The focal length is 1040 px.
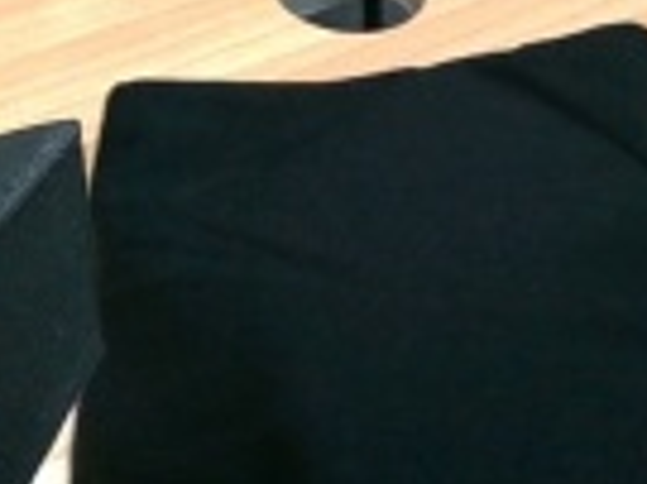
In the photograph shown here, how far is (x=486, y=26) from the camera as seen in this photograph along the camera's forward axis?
1.061ft

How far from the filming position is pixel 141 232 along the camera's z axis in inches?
8.79

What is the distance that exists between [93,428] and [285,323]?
46mm

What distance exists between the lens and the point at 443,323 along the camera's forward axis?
0.606ft

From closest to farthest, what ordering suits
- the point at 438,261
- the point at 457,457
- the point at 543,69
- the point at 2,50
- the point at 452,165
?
the point at 457,457, the point at 438,261, the point at 452,165, the point at 543,69, the point at 2,50

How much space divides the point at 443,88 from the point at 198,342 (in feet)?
0.300

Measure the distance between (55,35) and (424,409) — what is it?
0.620ft

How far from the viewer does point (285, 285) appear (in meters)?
0.194

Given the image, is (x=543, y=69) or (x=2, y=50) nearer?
(x=543, y=69)

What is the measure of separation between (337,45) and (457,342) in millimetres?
153

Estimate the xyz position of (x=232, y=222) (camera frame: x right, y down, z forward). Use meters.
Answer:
(-0.018, -0.004, 0.214)

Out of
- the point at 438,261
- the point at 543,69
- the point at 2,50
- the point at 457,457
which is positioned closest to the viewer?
the point at 457,457

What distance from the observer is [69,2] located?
319mm

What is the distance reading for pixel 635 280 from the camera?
7.76 inches

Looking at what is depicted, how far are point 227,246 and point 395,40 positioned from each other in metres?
0.131

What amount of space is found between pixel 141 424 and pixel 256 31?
0.156 m

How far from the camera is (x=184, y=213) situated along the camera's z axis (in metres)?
0.221

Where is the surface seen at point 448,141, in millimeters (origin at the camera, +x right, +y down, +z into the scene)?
(28, -23, 229)

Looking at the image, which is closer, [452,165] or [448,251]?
[448,251]

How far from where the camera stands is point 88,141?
280 millimetres

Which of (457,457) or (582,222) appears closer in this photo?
(457,457)

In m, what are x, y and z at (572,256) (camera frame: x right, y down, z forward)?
(0.049, 0.003, 0.200)

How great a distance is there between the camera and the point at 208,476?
6.99 inches
